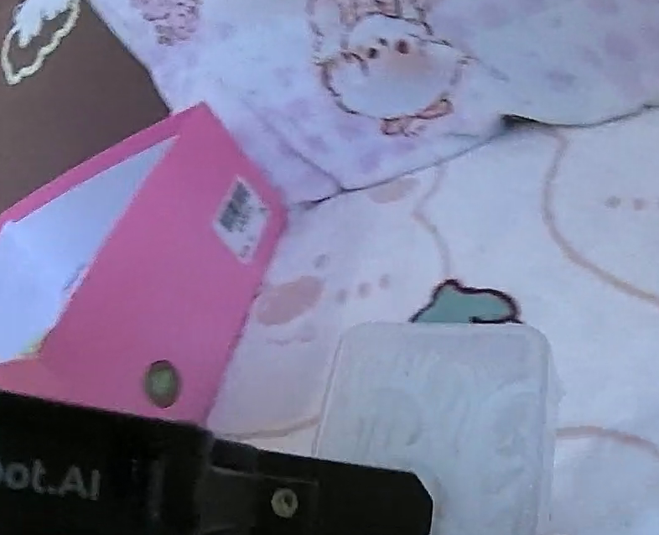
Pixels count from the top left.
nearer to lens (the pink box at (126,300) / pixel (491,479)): Pixel (491,479)
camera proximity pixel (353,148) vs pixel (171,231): Pixel (171,231)
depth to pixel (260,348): 36.8cm
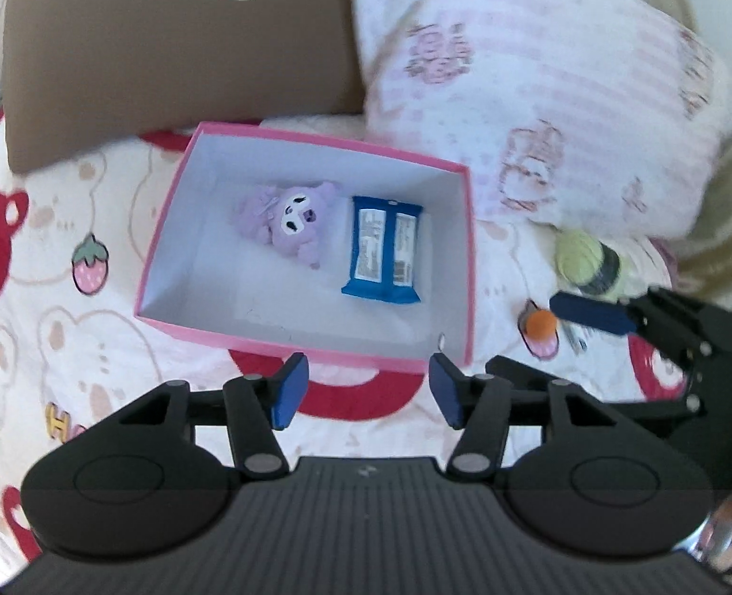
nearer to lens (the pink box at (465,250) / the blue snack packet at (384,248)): The pink box
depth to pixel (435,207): 40.4cm
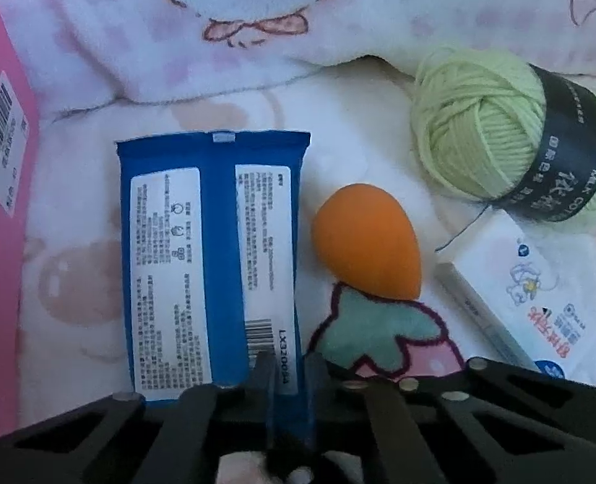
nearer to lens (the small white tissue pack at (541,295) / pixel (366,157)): The small white tissue pack at (541,295)
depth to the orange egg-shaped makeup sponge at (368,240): 17.7cm
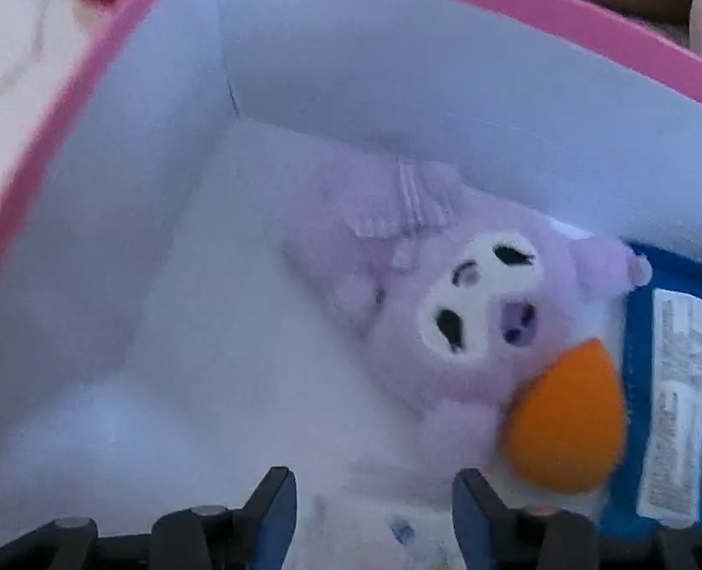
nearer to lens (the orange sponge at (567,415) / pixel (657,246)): The orange sponge at (567,415)
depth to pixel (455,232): 20.0cm
